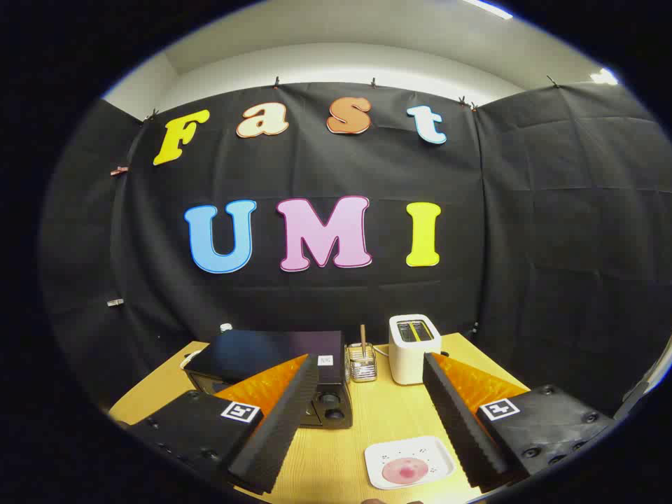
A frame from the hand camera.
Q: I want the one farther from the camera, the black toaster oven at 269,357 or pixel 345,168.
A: Pixel 345,168
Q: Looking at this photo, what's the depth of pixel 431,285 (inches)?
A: 38.0 inches
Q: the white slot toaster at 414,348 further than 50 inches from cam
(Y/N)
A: N
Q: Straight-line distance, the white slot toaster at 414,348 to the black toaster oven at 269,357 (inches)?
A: 13.1 inches
